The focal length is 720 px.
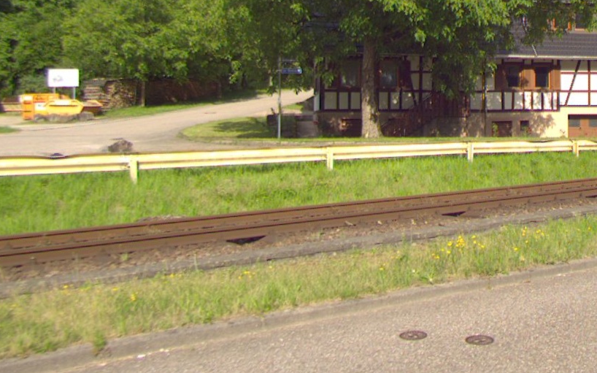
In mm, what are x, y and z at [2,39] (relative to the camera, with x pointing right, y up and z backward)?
(-25702, 12854, -70121)

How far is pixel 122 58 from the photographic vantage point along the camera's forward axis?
48694mm

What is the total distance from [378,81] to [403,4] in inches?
463

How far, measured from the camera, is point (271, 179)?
14542mm

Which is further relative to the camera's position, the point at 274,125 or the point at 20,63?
the point at 20,63

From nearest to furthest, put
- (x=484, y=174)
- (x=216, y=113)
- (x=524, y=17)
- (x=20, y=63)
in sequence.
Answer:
(x=484, y=174) → (x=524, y=17) → (x=216, y=113) → (x=20, y=63)

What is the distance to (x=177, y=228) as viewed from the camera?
32.9 feet

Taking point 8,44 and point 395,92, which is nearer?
point 395,92

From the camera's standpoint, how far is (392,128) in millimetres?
32335

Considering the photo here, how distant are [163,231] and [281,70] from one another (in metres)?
17.5

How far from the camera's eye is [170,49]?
48.7m

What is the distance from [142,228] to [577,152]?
44.4 ft

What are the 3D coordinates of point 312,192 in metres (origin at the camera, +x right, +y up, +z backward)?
(0.31, -0.10, -14.30)

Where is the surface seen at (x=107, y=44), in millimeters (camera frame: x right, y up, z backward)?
(-11755, 8694, -48360)

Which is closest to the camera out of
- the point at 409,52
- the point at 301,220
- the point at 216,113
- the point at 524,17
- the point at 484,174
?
the point at 301,220

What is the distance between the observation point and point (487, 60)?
106 ft

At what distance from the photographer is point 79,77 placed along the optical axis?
49.8 meters

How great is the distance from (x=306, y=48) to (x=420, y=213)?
20.4 m

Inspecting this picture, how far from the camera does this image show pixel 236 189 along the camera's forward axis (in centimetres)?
1402

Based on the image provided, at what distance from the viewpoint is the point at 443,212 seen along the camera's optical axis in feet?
33.8

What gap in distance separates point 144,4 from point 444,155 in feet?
127

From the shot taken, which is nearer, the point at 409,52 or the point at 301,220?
the point at 301,220

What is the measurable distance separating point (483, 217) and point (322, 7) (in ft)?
61.5
